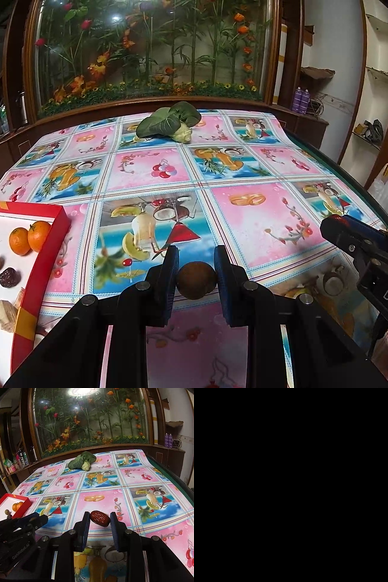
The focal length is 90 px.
how far away is the spot at (158, 504) from the camera in this shot
a. 187mm b. 86mm
a
Not the pixel distance, the real one: how far is the date at (100, 520) from the spot at (131, 521)?
a. 15mm b. 51mm c. 28mm d. 91mm
d
Would the spot at (102, 431) be farther from the viewpoint than the date at (100, 520)?
a. No b. Yes
b
the spot at (131, 521) or the spot at (101, 440) nearer to camera
a. the spot at (101, 440) b. the spot at (131, 521)
b
What depth would a depth sensor at the camera report for the spot at (122, 443)?
a. 172mm b. 1185mm c. 327mm d. 622mm
b
